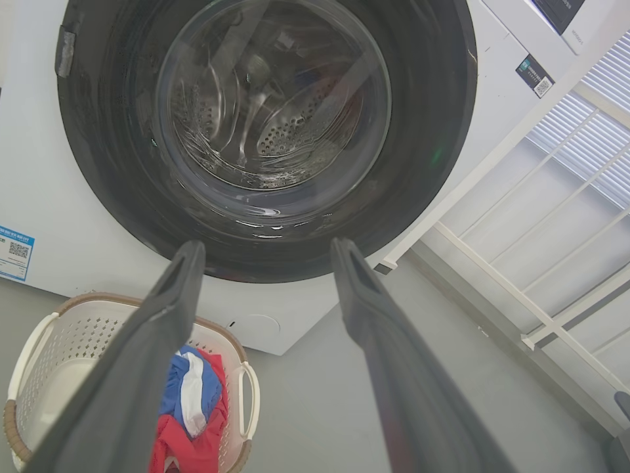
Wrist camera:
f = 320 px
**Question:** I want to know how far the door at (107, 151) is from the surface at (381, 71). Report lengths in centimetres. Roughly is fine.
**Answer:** 35 centimetres.

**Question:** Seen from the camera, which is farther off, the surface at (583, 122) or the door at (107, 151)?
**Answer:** The surface at (583, 122).

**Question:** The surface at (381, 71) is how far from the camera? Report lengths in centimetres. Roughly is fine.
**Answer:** 39 centimetres.

